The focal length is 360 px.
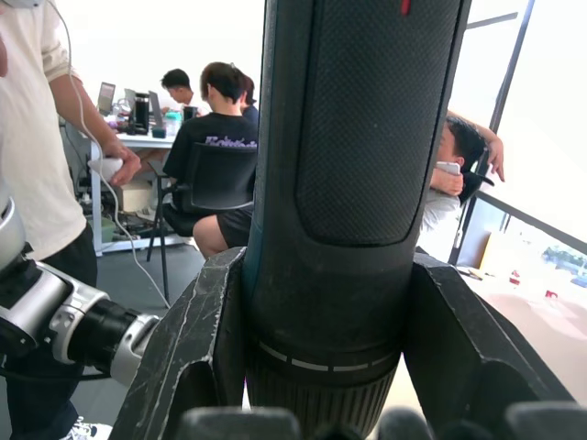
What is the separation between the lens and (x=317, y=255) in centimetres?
6.7

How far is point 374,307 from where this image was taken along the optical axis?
0.241ft

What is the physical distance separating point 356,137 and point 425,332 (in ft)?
0.14

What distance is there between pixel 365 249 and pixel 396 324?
0.92 inches

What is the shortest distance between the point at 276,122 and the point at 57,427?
3.834 ft

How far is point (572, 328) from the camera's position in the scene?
609 millimetres

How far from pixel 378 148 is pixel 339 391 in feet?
0.17

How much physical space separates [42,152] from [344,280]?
779 mm

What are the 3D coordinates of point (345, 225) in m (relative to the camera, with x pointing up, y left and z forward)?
(-0.002, -0.010, 0.066)

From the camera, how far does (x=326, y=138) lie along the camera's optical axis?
61 mm

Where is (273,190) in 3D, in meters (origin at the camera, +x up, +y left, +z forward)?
(0.005, 0.003, 0.067)

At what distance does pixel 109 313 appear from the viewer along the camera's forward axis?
306mm

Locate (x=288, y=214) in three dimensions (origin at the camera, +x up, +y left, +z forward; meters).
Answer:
(0.001, 0.001, 0.067)

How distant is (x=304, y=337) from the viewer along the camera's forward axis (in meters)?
0.07

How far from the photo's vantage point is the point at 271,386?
8.2cm

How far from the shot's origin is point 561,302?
27.95 inches

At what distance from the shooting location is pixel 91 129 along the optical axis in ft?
2.67
